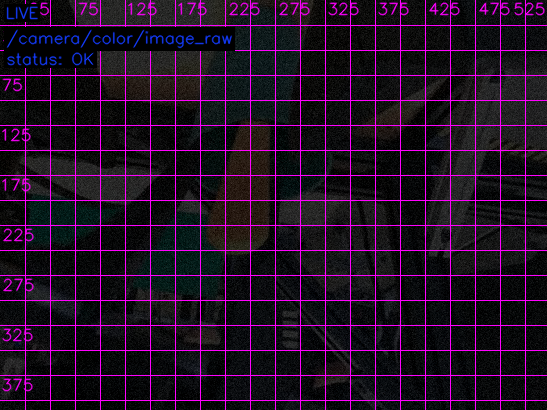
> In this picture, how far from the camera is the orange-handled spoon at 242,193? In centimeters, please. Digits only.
13.1
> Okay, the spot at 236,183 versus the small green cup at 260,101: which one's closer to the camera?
spot at 236,183
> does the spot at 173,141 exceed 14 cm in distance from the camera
yep
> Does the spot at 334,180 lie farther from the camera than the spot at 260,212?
yep
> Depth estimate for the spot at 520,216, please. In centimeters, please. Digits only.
44.3
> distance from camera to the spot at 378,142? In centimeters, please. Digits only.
35.0
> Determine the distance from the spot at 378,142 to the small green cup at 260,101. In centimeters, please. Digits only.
20.3
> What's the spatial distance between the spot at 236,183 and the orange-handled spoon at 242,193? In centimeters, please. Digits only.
0.5
